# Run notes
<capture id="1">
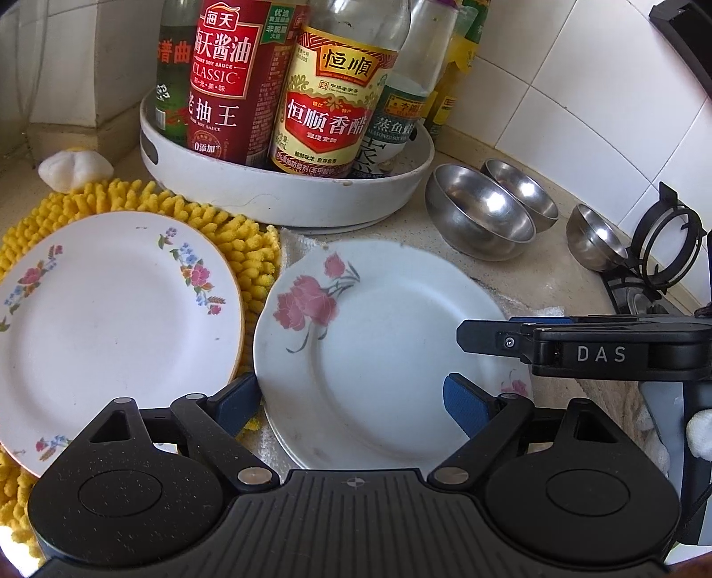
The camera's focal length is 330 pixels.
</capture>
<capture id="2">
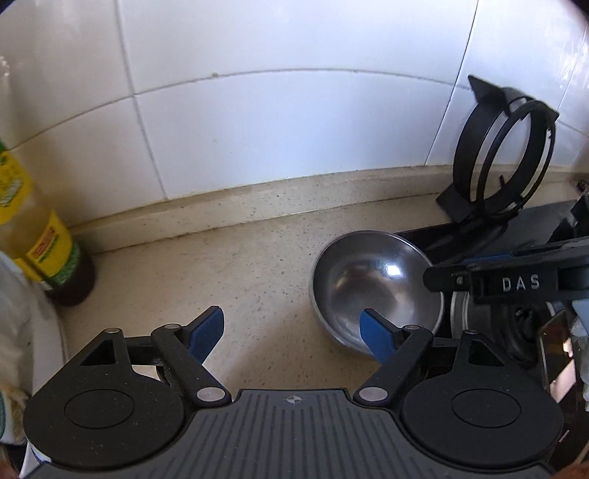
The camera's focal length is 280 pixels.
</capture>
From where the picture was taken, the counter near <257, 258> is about 28.4 cm away.
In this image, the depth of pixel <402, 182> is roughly 32.7 cm.
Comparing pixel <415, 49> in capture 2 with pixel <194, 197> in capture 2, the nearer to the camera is pixel <415, 49> in capture 2.
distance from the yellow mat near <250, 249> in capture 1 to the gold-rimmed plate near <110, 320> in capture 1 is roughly 10.0 cm
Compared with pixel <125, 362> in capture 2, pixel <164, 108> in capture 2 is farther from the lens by 12.3 cm.
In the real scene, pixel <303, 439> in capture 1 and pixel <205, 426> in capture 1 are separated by 6.2 cm, point to point.
